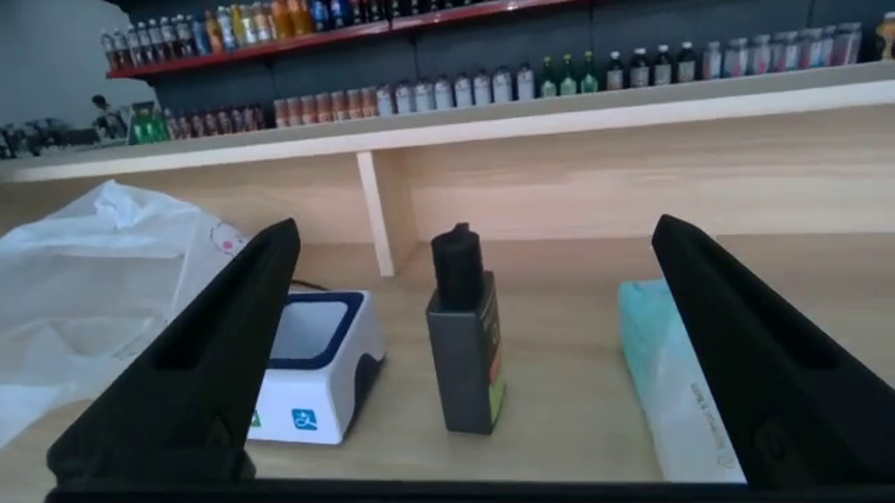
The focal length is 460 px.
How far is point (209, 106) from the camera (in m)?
2.469
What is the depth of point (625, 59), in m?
1.844
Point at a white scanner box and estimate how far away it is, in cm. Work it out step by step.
Position in the image: (313, 366)
Opposite edges: (302, 443), (346, 291)
Size in pixels = √((346 - 302)² + (443 - 291)²) = 158 px
Real size ≈ 12.3 cm
Depth = focal length · real size / size in pixels = 460 · 12.3 / 158 = 35.8 cm
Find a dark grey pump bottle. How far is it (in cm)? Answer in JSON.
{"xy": [464, 336], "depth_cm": 29.3}
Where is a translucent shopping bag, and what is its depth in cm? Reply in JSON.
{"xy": [97, 292], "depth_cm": 54.9}
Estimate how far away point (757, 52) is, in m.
1.680
